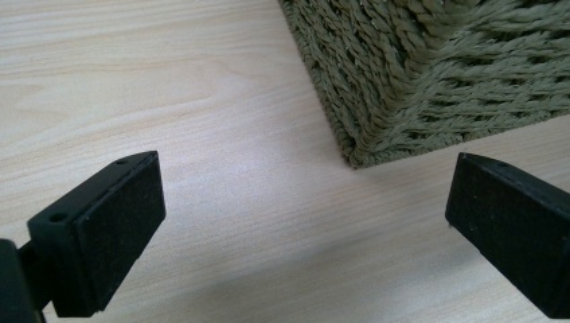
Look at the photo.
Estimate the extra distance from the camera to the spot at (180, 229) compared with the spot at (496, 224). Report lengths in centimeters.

around 4.6 cm

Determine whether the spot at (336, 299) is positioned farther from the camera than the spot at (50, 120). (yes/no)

no

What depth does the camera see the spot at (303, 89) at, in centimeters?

around 16.0 cm

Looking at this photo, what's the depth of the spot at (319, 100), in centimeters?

around 15.7 cm

